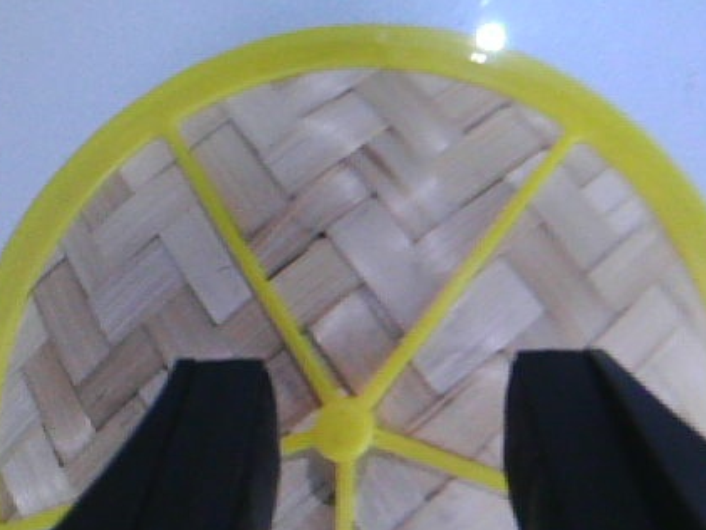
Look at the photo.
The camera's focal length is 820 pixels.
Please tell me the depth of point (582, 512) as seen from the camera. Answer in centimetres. about 8.4 centimetres
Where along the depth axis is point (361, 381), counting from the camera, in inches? about 7.9 inches
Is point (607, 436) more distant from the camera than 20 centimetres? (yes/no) no
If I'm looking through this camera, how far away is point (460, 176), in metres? about 0.211 metres
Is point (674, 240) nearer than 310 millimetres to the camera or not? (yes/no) yes
